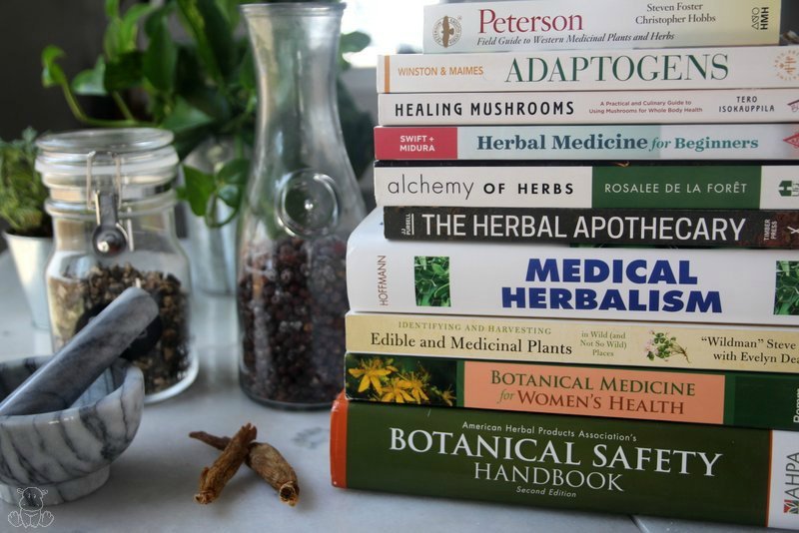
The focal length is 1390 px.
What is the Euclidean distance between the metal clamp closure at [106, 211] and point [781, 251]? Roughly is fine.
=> 375 mm
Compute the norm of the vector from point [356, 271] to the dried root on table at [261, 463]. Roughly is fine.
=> 114 mm
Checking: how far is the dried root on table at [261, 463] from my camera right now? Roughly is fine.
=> 726 mm
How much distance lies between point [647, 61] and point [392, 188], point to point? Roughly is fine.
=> 141 mm
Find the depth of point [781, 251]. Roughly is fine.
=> 670 mm
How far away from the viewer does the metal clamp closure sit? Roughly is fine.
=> 797 mm
